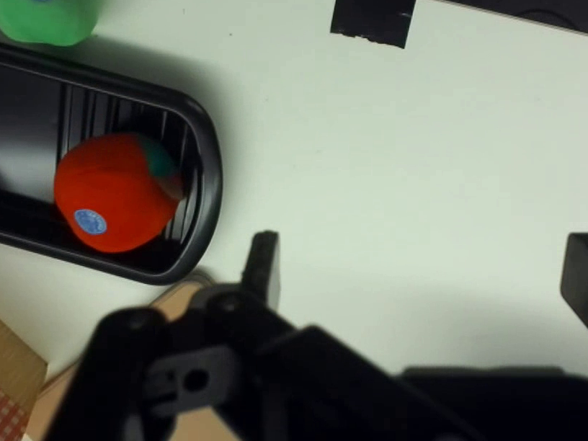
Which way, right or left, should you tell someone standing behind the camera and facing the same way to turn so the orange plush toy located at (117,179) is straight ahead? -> left
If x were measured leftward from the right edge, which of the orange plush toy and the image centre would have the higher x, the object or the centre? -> the object
